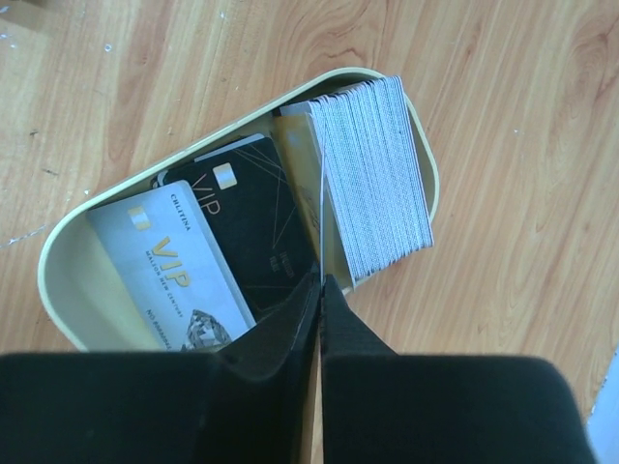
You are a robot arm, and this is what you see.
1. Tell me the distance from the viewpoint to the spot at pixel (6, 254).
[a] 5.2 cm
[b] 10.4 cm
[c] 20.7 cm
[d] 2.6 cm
[c]
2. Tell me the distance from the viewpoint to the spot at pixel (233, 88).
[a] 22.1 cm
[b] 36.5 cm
[a]
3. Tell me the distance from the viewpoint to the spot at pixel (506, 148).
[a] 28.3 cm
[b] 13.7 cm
[a]
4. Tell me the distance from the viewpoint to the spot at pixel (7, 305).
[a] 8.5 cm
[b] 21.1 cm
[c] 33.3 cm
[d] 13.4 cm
[b]
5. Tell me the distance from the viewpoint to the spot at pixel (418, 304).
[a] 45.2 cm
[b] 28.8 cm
[b]
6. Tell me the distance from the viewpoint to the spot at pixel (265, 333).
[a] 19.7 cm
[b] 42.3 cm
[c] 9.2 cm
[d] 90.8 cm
[c]
